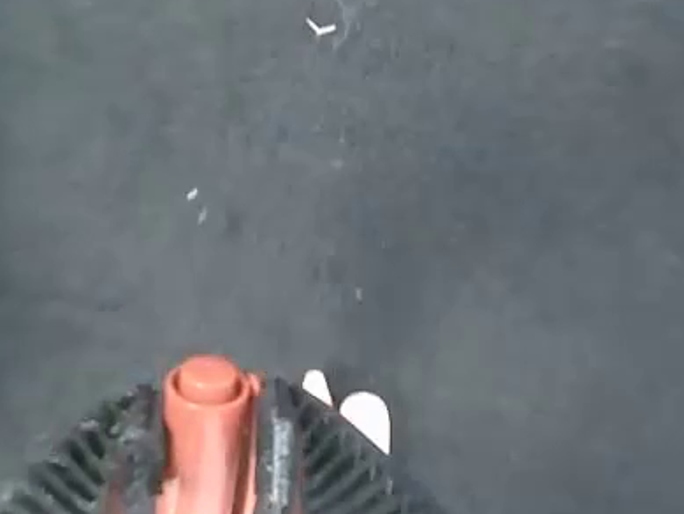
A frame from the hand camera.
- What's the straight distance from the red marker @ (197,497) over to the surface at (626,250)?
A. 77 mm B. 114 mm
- B
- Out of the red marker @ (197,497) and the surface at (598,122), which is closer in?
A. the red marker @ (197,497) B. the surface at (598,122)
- A
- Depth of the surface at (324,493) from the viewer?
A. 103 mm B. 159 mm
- A
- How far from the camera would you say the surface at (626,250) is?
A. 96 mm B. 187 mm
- B
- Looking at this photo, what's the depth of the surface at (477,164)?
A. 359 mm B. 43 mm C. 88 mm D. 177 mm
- D
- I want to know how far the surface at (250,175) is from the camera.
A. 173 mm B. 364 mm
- A
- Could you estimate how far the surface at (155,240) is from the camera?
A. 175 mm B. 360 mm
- A
